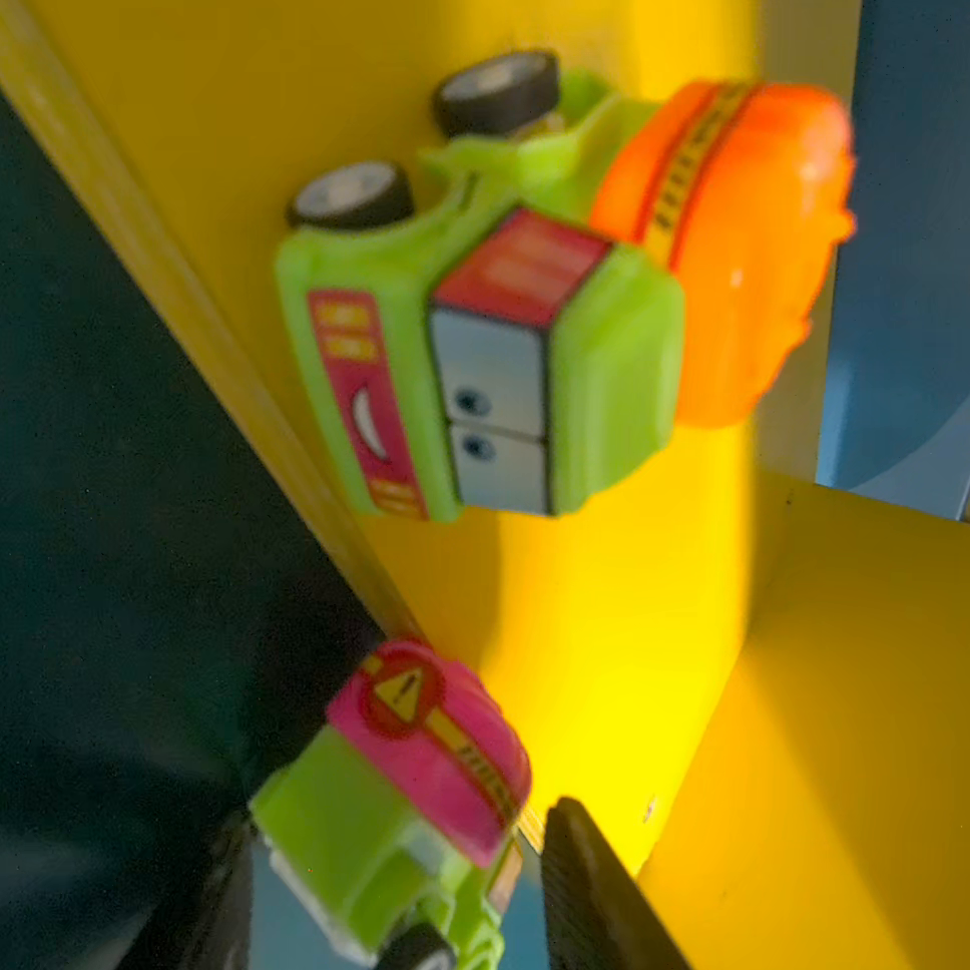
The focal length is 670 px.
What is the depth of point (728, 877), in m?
0.22
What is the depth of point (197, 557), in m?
0.08
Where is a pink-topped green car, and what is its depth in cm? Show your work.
Pixel: (385, 821)
Edge pixels: (310, 911), (524, 750)
Span in pixels = sqrt((524 - 310)^2 + (911 - 750)^2) = 268 px
True span: about 3.0 cm
Depth = focal length * true span / span in pixels = 670 * 3.0 / 268 = 7.5 cm
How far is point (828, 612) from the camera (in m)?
0.26
